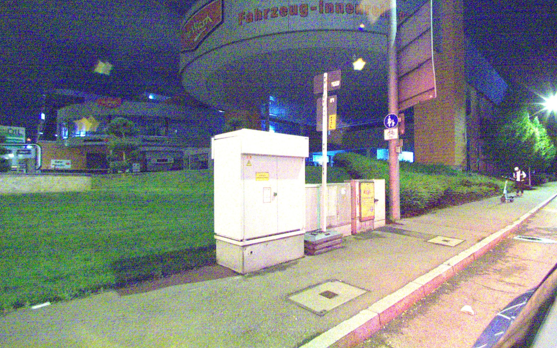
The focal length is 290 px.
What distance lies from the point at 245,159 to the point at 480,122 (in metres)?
39.7

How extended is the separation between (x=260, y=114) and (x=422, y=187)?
39.2 meters

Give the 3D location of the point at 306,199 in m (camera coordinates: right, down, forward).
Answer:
(0.45, 0.39, 4.76)

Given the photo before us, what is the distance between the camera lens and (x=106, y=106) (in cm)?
4687

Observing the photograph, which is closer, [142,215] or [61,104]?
[142,215]

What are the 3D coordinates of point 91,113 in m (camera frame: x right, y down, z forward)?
(-31.05, -9.71, 47.45)

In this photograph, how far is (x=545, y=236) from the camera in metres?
6.85

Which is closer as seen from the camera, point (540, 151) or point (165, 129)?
point (540, 151)

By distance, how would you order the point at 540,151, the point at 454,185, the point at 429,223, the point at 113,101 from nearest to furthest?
1. the point at 429,223
2. the point at 454,185
3. the point at 540,151
4. the point at 113,101

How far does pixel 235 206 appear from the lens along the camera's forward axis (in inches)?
157

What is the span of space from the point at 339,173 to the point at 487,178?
15613 mm

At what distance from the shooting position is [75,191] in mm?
6349

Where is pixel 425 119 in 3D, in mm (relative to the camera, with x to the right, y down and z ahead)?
(12984, -4645, 25719)

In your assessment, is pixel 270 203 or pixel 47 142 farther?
pixel 47 142

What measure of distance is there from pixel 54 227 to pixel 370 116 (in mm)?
52586

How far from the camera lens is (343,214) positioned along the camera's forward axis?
6177mm

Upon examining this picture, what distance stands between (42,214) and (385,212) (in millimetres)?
8282

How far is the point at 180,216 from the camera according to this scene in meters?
6.14

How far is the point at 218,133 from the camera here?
4.28 m

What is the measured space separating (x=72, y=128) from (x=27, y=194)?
2141 inches

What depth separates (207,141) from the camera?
5311 centimetres

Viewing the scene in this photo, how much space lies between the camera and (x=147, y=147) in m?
58.1

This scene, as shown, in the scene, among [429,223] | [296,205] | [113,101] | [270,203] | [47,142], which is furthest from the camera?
[47,142]
